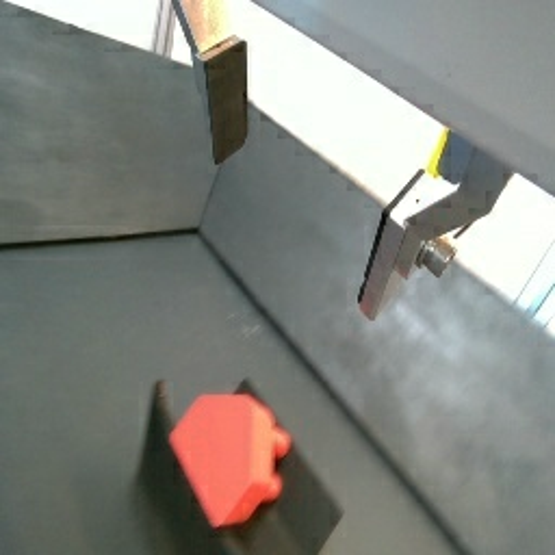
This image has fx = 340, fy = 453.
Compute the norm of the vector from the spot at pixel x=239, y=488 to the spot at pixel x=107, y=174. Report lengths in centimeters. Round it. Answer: 37 cm
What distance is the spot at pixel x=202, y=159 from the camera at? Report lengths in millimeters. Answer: 560 mm
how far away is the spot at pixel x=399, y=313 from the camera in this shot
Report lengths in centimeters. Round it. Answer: 42 cm
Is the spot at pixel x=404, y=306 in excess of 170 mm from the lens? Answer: yes
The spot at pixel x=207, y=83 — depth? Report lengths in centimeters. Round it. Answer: 13 cm
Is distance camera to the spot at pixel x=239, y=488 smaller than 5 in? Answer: no
